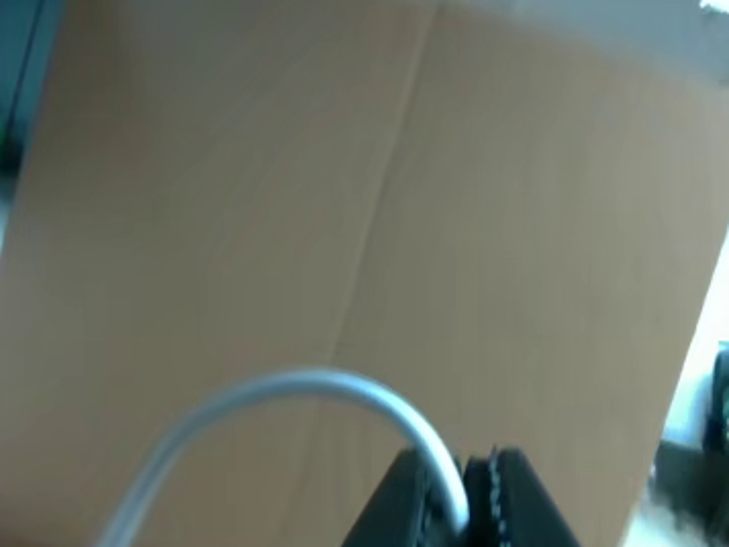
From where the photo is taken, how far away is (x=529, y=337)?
2.465 ft

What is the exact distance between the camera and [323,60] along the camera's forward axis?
0.757 meters

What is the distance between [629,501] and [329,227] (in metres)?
0.476

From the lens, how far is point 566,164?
2.371 ft

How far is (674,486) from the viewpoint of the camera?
9.226 feet

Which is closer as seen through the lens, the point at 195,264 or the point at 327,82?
the point at 327,82

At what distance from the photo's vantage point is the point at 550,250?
73.6cm

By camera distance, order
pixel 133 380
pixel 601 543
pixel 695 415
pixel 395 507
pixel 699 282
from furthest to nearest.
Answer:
pixel 695 415 → pixel 133 380 → pixel 601 543 → pixel 699 282 → pixel 395 507

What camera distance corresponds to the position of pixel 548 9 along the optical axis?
2713mm

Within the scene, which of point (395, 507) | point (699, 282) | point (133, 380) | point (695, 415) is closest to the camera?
point (395, 507)

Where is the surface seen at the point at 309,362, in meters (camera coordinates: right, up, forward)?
(-0.061, -0.104, 0.802)

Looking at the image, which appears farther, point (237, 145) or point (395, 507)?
point (237, 145)

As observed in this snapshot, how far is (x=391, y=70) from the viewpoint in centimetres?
74.6

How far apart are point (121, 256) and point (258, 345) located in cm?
19.1

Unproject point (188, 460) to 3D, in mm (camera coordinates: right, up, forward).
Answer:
(-209, -228, 856)

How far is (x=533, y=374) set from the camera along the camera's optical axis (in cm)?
75.5

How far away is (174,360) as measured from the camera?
0.833m

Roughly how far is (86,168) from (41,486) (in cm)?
39.4

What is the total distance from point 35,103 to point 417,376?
54.3 centimetres

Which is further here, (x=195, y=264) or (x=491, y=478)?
(x=195, y=264)

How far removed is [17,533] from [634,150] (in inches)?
32.32

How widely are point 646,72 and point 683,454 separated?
2.569 m

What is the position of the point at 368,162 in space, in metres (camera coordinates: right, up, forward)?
(0.007, 0.127, 0.763)
